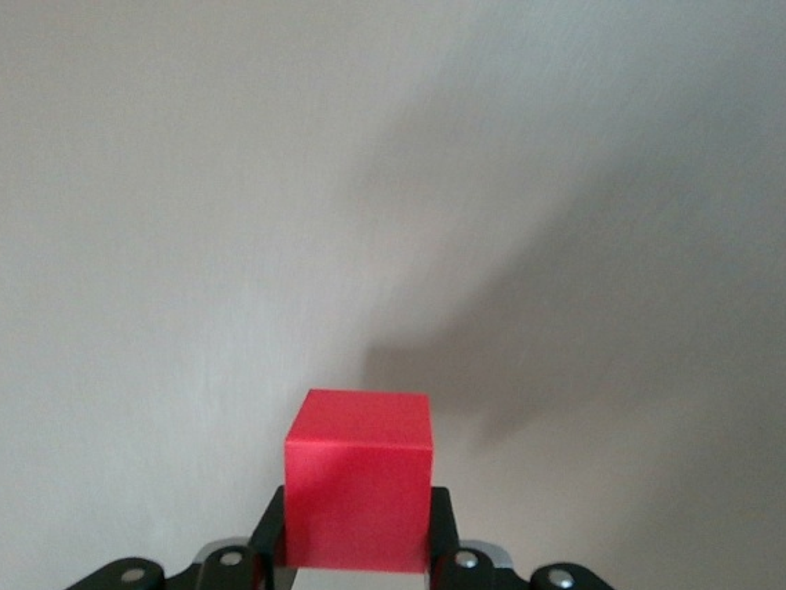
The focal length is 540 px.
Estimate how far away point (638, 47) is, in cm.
19.0
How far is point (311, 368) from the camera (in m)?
0.211
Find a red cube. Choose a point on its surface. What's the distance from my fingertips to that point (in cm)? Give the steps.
Where the fingertips would meet: at (361, 539), depth ≈ 16.4 cm
Red cube: at (358, 449), depth ≈ 12.5 cm
Ahead = object depth - fingertip depth = 12.5 - 16.4 = -3.9 cm
Right of the fingertips ≈ 0.2 cm
Down from the fingertips ≈ -3.6 cm
Straight-line distance = √(ahead² + right² + down²) = √((-3.9)² + 0.2² + (-3.6)²) = 5.3 cm
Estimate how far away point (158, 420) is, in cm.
21.7
